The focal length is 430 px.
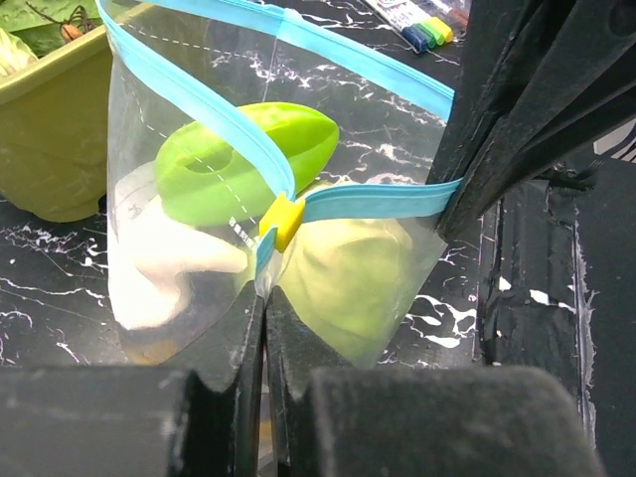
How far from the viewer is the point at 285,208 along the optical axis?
4.70 inches

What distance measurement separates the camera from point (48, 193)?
344 millimetres

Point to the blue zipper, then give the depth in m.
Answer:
[205, 104], 0.142 m

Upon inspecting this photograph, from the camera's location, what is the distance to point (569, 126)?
15.0 cm

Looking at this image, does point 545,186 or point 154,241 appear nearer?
point 154,241

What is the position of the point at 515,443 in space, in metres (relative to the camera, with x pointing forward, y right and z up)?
(0.033, 0.014, -0.015)

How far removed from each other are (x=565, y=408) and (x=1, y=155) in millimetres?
373

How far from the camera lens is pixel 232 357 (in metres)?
0.085

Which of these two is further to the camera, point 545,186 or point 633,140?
point 633,140

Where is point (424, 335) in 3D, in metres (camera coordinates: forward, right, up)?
(0.357, 0.085, -0.078)

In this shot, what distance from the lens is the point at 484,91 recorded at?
0.427 ft

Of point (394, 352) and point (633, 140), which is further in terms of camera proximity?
point (633, 140)

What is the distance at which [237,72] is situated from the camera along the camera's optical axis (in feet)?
0.799

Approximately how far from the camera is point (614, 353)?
0.357 metres

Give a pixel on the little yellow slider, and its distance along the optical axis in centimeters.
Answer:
(282, 220), 11.8 centimeters

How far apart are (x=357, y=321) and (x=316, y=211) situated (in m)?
0.081

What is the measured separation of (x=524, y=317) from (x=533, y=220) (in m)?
0.103

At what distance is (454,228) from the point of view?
0.154m

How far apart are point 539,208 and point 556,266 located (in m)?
0.064
